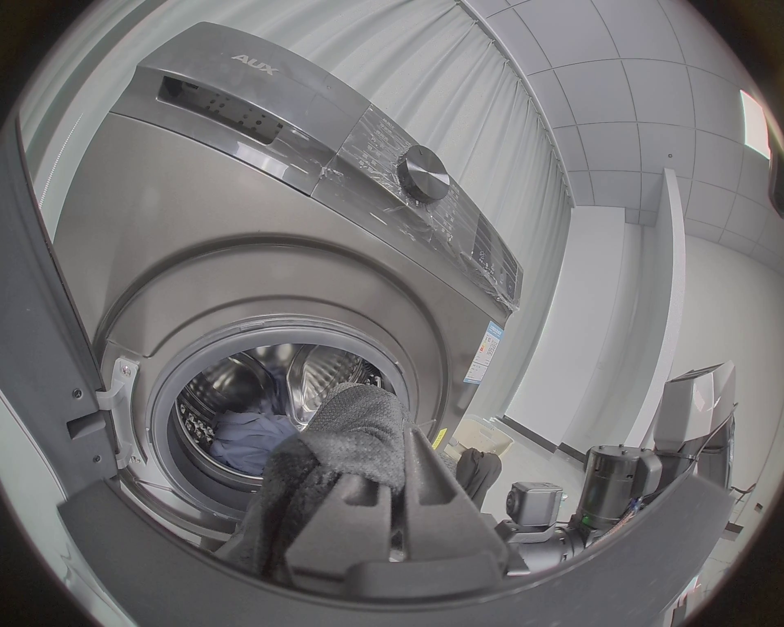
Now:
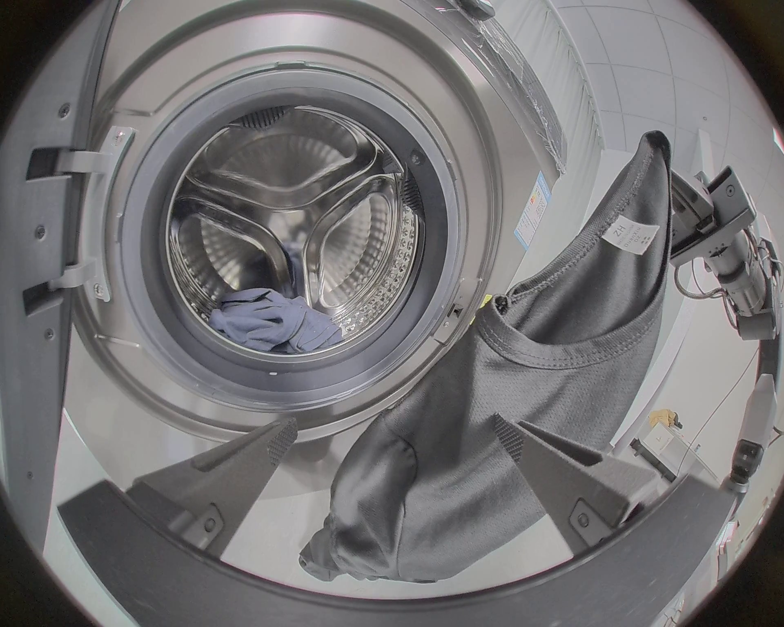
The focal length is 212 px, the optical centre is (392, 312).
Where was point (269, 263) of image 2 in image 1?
[254, 376]
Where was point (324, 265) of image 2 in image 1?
[305, 380]
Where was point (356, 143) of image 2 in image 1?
hidden
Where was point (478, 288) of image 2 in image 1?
[432, 427]
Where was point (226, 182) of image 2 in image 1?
hidden
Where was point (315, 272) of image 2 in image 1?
[298, 389]
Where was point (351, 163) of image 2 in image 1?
hidden
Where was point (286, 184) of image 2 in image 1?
hidden
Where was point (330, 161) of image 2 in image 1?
hidden
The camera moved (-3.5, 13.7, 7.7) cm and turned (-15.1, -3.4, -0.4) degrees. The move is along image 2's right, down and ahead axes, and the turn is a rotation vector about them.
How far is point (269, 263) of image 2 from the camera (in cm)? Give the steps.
Same point in image 1: (254, 376)
Lens distortion: too large to triangulate
Depth ≈ 39.2 cm
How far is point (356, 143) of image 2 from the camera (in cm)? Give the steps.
Same point in image 1: hidden, so can't triangulate
Depth ≈ 37.3 cm
